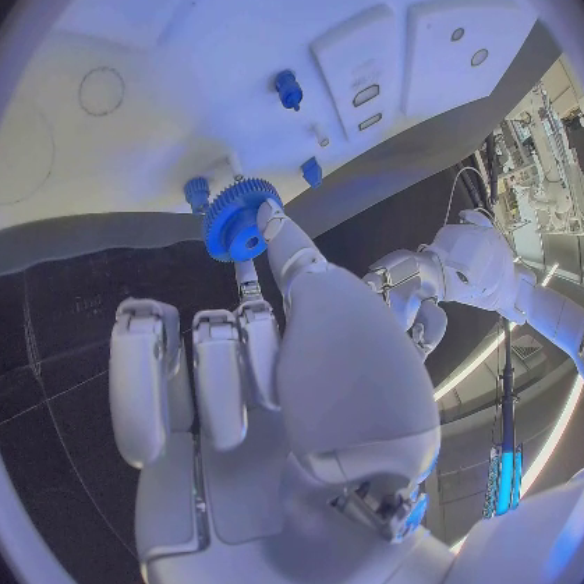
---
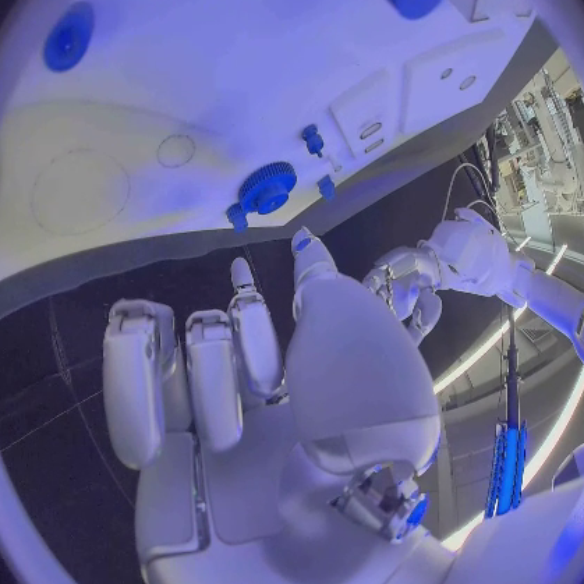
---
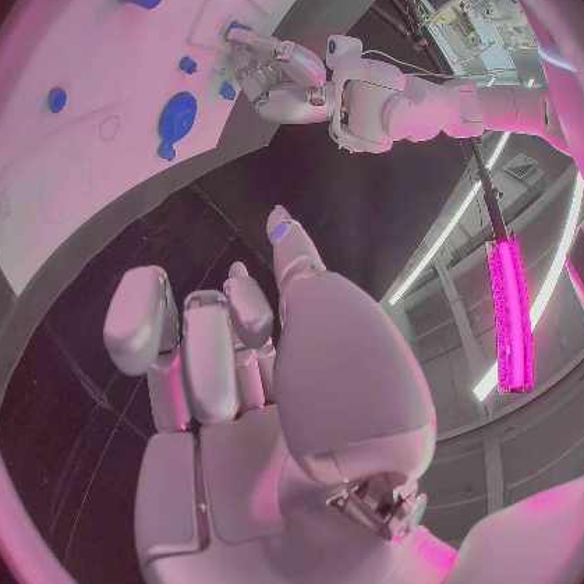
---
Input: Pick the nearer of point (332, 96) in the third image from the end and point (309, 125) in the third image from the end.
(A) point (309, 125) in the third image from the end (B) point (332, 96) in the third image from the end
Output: (B)
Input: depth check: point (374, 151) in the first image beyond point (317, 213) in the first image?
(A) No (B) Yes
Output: (A)
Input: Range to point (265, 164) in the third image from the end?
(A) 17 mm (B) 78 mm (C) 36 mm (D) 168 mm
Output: (D)
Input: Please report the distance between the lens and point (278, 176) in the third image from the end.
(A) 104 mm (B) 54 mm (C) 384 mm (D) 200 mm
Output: (D)
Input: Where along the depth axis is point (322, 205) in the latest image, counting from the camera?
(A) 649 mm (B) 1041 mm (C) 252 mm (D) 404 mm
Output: (B)
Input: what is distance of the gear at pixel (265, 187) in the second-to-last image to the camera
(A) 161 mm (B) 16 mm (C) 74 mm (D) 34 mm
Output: (A)
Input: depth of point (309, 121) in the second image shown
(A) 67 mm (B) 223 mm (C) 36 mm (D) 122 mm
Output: (D)
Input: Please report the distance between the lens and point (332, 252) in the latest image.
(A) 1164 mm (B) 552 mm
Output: (A)
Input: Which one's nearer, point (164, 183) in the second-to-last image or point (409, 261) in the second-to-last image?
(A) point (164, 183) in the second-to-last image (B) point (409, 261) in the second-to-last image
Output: (A)
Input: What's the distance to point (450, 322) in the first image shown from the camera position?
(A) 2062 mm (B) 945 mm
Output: (B)
